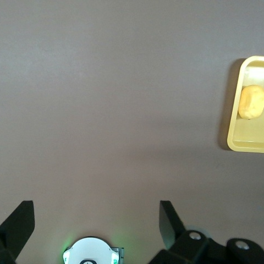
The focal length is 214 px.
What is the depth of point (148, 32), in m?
0.57
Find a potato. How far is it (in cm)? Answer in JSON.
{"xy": [253, 101], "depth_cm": 56.8}
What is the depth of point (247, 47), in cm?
57.6
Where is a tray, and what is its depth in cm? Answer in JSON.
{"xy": [255, 146], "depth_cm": 62.3}
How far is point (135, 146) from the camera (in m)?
0.65
